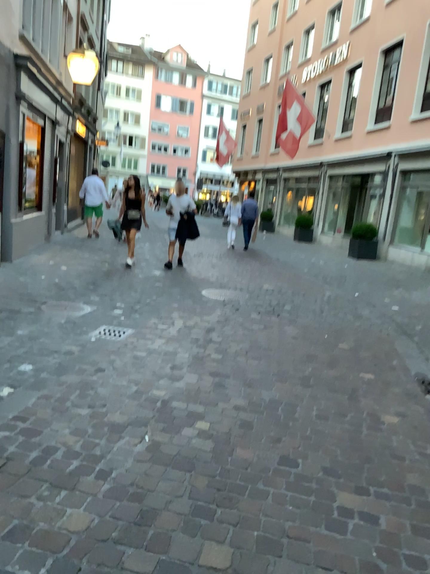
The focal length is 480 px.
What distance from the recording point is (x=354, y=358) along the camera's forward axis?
413 cm

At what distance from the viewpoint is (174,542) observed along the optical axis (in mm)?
1749

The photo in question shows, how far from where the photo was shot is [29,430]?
242 cm

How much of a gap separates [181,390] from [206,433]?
0.57 meters

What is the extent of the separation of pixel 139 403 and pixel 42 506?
40.4 inches

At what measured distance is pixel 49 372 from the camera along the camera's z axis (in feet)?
10.5

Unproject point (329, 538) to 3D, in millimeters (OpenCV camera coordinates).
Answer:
(447, 999, 1854)

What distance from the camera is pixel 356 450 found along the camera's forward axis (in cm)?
257

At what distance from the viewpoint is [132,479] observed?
2094mm

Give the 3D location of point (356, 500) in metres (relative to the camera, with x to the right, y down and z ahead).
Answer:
(0.63, 0.97, 2.12)

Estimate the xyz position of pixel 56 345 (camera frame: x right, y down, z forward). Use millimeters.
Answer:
(-1237, 505, 3734)

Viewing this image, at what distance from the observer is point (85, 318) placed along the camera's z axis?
4.57m

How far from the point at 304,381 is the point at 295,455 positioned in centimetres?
109

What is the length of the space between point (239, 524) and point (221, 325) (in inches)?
116

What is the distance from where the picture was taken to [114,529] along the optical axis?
1782 millimetres

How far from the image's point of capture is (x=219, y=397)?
3.07m

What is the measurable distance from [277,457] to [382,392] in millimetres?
1393
